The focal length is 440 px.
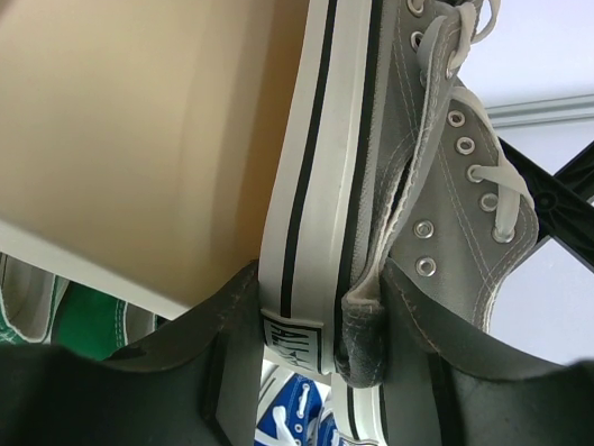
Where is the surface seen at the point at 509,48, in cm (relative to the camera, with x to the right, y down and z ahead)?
(27.3, -22.4, 54.2)

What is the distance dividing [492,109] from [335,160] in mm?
663

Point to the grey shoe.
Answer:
(435, 169)

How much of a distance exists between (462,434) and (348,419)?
142 millimetres

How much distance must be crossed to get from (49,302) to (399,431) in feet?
0.66

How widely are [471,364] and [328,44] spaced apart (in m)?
0.11

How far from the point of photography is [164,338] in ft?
0.27

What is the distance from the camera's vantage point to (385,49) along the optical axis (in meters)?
0.13

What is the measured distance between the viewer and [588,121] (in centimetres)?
63.9

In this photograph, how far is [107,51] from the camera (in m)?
0.11

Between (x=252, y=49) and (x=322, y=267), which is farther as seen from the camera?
(x=252, y=49)

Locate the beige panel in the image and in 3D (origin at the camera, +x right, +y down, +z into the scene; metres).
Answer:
[121,111], at (-0.044, -0.028, 0.110)

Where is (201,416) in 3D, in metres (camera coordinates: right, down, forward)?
(-0.014, 0.029, 0.067)

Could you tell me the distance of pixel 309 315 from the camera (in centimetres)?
12.5

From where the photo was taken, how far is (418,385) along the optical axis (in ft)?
0.24

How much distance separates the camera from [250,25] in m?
0.15

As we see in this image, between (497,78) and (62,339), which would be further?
(497,78)

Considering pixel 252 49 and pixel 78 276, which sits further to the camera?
pixel 252 49

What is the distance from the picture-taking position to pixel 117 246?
0.11 meters
